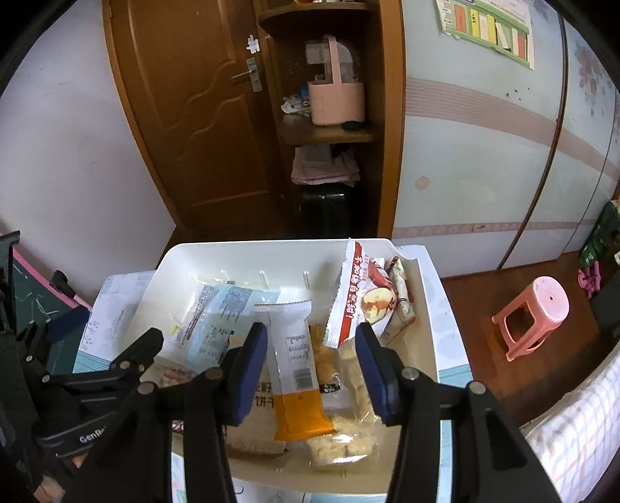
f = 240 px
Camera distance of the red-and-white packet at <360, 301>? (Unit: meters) The camera is 0.196 m from the red-and-white packet at <360, 301>.
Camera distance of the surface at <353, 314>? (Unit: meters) The camera is 0.192 m from the surface at <353, 314>.
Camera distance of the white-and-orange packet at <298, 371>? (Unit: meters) The camera is 0.187 m from the white-and-orange packet at <298, 371>.
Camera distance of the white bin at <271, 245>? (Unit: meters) The camera is 0.272 m from the white bin at <271, 245>.
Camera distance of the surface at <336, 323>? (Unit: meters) The camera is 0.189 m from the surface at <336, 323>.
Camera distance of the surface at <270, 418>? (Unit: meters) The camera is 0.180 m from the surface at <270, 418>.
